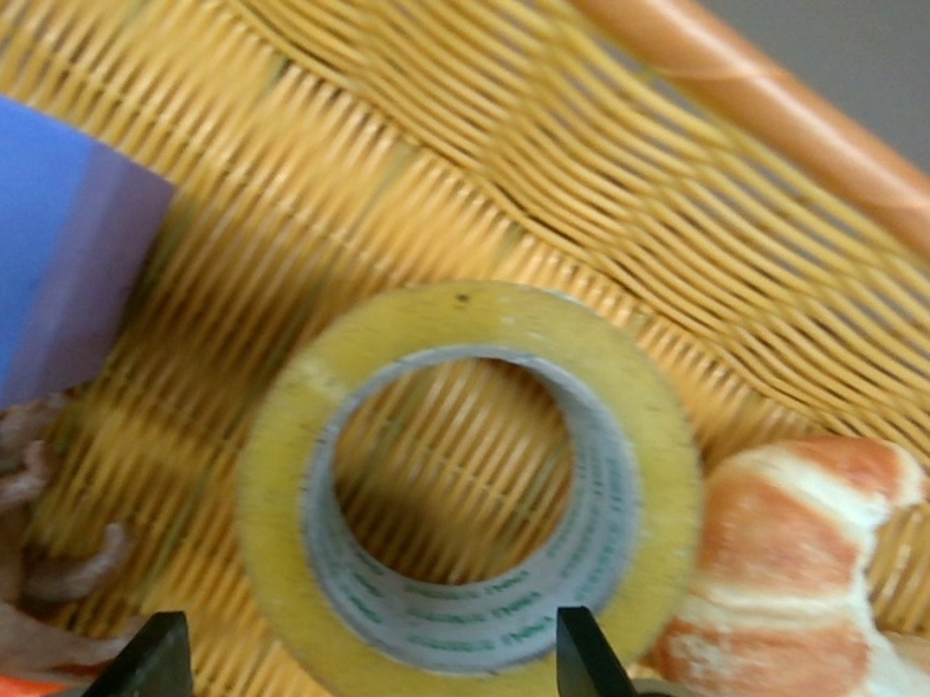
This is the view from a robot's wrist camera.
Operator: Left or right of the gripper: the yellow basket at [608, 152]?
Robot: right
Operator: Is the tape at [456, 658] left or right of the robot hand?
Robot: right
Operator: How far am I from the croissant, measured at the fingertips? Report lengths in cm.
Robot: 10.3
